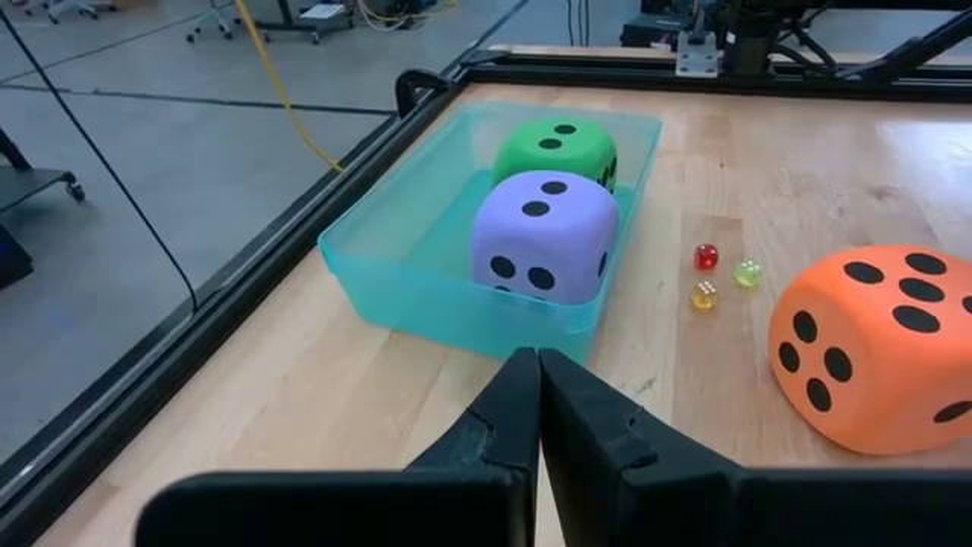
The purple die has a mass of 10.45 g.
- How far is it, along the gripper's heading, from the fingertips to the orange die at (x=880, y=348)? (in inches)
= 3.8
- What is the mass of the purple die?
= The purple die has a mass of 10.45 g.
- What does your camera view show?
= Your dark gripper points over a wooden table holding a teal bin with a green and a purple die inside, while a large orange die and three small translucent dice sit on the table to the right.
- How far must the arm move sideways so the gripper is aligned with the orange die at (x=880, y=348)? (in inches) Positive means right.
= +6.4
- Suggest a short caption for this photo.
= Big foam dice and tiny translucent dice share a wooden tabletop.
